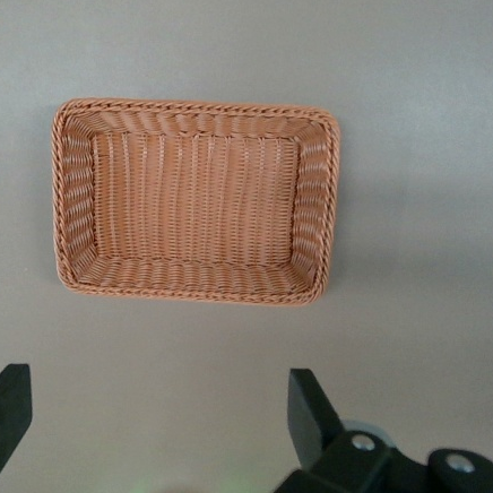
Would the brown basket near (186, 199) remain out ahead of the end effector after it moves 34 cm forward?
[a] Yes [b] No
[a] Yes

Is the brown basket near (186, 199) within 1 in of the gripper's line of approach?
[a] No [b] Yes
[a] No

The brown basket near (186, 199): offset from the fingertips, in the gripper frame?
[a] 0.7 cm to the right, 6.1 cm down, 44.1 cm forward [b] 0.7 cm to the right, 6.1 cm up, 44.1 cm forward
[b] 0.7 cm to the right, 6.1 cm up, 44.1 cm forward

